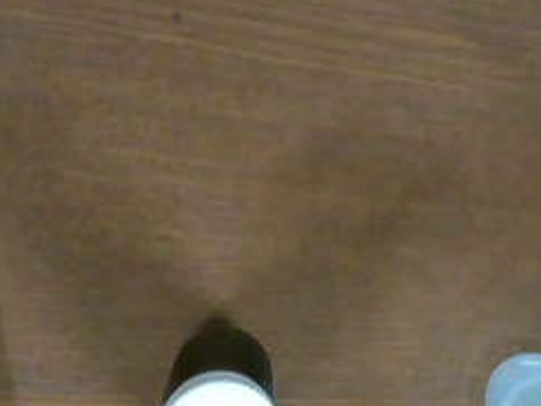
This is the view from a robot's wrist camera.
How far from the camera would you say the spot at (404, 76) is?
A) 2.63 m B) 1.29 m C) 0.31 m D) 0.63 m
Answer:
C
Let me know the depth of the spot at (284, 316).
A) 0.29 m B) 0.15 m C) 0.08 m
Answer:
A
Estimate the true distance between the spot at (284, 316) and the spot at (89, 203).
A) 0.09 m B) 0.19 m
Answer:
A
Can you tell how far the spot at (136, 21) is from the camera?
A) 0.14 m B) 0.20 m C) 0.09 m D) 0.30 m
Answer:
D
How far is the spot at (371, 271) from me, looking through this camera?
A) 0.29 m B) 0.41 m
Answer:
A
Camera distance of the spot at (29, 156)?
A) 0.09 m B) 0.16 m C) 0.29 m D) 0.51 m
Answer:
C
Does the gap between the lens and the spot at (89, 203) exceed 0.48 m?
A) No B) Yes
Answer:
A
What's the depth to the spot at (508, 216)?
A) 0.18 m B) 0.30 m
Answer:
B
